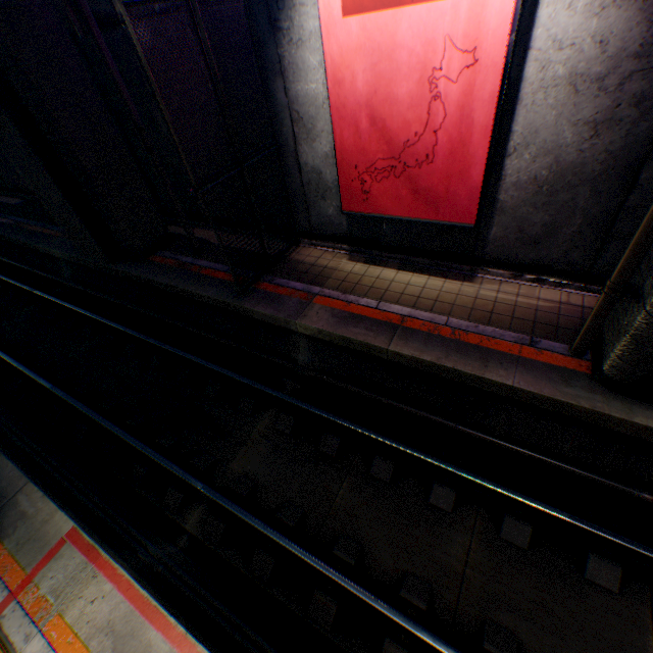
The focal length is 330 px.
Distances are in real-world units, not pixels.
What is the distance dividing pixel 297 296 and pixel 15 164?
8.06m

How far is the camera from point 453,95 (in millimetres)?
4664

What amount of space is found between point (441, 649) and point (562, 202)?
6549 mm

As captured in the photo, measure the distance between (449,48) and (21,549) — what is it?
28.6 feet

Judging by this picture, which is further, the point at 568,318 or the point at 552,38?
the point at 568,318

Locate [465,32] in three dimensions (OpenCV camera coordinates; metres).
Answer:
(1.78, -3.76, 4.17)

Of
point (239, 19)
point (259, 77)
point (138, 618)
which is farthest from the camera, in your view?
point (259, 77)

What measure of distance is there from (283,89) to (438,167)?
3.57 metres

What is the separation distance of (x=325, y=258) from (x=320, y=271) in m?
0.56

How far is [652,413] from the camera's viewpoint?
14.3 ft

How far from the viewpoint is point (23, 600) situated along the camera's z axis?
388 cm

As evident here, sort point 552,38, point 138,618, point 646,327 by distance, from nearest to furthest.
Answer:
point 138,618, point 646,327, point 552,38

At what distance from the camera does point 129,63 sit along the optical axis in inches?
309

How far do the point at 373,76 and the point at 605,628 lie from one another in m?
7.92

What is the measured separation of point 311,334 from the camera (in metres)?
6.75

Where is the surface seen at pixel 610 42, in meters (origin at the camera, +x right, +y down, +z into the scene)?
(3.56, -3.56, 4.09)

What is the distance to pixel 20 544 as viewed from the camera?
171 inches

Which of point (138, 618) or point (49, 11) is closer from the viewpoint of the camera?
point (138, 618)

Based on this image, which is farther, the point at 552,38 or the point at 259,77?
the point at 259,77

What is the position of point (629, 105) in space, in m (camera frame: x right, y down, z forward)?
(4.05, -2.96, 4.38)

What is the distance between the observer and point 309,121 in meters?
6.66

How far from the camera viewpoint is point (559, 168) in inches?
203

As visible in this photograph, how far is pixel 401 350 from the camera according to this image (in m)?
5.76
